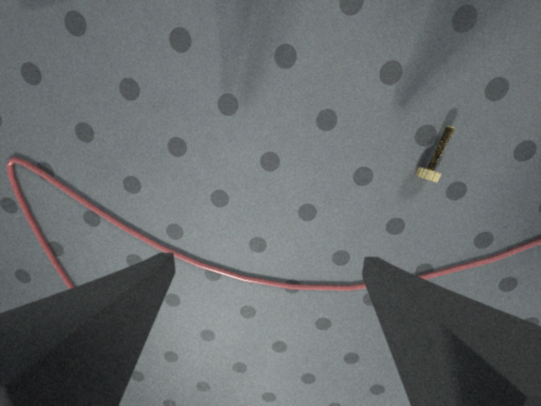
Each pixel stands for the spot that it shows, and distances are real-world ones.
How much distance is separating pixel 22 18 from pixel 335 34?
6.43 inches

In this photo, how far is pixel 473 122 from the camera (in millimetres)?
140

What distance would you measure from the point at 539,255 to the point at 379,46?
0.163m

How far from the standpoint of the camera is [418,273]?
0.171 meters

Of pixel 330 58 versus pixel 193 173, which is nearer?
pixel 330 58

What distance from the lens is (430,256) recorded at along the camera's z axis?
0.547 ft

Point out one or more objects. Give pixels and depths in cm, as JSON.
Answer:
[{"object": "bolt", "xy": [435, 157], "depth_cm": 14.0}]

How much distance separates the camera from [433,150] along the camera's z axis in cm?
14.6

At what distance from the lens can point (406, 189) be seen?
0.154m

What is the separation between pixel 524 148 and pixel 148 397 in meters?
0.326

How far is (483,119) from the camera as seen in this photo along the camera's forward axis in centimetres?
13.9

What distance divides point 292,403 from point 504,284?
0.600ft

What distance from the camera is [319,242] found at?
168mm

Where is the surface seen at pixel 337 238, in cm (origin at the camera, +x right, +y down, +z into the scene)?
(4.3, 2.3, 16.6)

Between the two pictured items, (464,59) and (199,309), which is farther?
(199,309)

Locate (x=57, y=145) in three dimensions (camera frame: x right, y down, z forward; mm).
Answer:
(-129, -35, 156)

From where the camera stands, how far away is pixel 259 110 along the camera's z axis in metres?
0.144

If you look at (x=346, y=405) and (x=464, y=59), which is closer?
(x=464, y=59)
